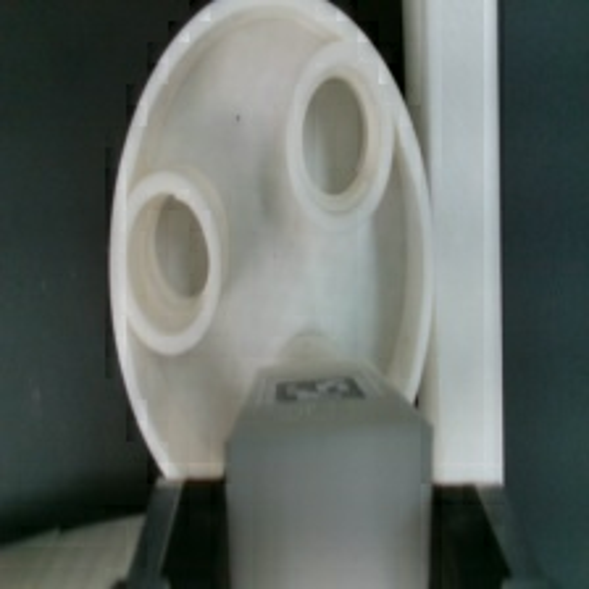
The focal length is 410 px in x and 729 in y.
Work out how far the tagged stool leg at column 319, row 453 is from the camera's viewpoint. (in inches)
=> 2.8 in
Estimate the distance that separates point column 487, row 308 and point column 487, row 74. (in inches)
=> 1.6 in
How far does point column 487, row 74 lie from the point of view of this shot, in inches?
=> 4.9 in
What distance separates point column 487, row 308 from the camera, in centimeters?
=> 13.3 cm
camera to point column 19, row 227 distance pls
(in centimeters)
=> 16.0 cm
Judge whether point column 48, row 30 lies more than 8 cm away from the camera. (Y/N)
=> Y
